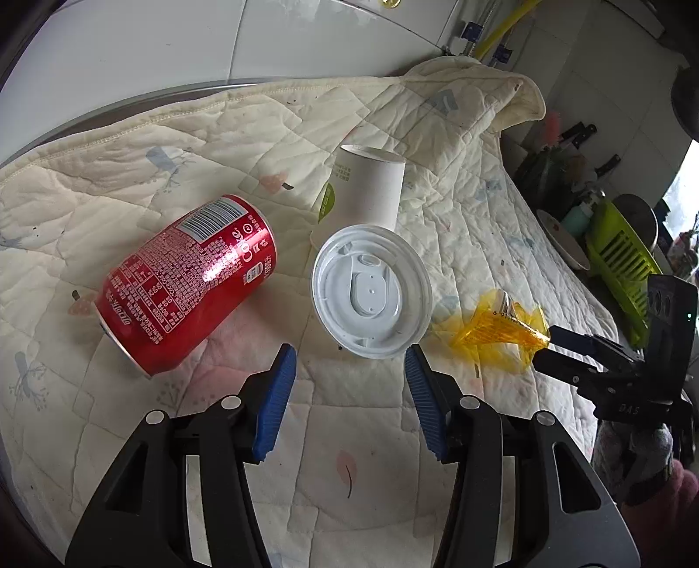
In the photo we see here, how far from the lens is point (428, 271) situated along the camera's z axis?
0.259 meters

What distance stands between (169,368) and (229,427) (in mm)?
79

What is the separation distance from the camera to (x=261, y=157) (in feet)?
0.756

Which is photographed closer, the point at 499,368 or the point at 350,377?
the point at 350,377

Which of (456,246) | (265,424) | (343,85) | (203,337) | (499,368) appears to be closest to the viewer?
(265,424)

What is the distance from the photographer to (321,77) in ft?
0.782

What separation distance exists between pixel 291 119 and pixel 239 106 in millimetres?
65

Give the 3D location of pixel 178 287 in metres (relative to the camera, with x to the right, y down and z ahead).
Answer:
(-0.081, 0.002, 0.107)

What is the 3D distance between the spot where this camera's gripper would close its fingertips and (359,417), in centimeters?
5.4

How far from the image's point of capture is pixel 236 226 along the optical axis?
13.6 centimetres

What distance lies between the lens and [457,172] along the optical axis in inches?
14.20

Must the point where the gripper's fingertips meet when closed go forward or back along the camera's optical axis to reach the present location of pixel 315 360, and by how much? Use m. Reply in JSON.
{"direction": "forward", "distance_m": 0.038}

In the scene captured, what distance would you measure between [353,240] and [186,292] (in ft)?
0.391

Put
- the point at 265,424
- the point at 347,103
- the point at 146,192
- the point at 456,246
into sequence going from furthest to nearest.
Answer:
1. the point at 456,246
2. the point at 347,103
3. the point at 146,192
4. the point at 265,424

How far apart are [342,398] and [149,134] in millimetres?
224

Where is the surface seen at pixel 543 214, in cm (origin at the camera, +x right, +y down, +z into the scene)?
(44.7, -15.9, 50.1)

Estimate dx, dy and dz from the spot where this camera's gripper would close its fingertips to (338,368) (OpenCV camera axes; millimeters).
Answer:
(-9, 22, 39)

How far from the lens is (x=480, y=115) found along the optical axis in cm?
28.6

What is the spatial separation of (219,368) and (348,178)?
0.496 ft

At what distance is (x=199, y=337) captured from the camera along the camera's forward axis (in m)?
0.128

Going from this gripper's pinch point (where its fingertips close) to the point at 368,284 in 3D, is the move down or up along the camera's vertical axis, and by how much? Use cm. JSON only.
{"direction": "up", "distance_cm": 3.4}

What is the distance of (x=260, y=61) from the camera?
17.9 centimetres

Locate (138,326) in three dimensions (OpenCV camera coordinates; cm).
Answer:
(-9.4, 1.9, 9.0)

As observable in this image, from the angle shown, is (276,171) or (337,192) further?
(276,171)

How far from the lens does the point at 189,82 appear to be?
5.88 inches

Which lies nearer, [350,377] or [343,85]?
[350,377]

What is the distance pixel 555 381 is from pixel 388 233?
244 millimetres
